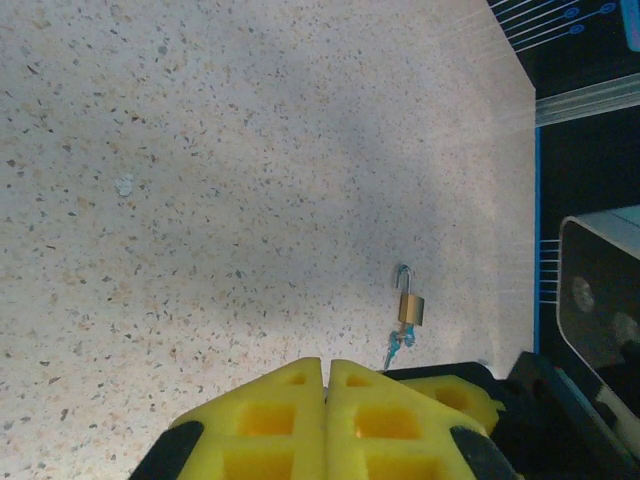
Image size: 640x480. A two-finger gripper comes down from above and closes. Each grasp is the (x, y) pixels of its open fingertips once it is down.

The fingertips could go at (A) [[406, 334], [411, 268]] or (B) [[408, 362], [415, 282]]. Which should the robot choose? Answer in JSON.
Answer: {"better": "B", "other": "finger_hits_object"}

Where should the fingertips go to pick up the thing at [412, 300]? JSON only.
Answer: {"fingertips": [[398, 366], [414, 277]]}

